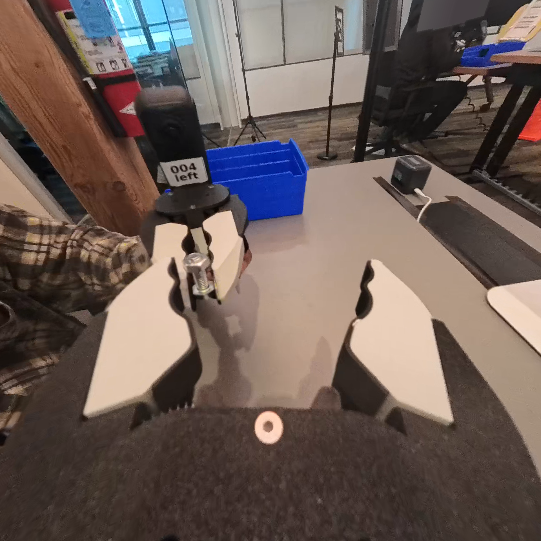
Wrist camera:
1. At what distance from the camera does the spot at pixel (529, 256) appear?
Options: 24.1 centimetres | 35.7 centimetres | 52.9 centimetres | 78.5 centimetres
35.7 centimetres
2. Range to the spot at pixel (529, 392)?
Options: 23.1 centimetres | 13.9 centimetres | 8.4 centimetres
23.1 centimetres
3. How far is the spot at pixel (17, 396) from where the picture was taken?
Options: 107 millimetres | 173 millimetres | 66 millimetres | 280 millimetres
280 millimetres
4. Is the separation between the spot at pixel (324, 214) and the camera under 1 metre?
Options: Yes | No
Yes
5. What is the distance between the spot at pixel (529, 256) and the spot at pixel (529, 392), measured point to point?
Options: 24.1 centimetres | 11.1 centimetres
24.1 centimetres
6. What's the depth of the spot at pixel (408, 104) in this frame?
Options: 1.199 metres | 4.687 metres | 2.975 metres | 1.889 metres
1.889 metres
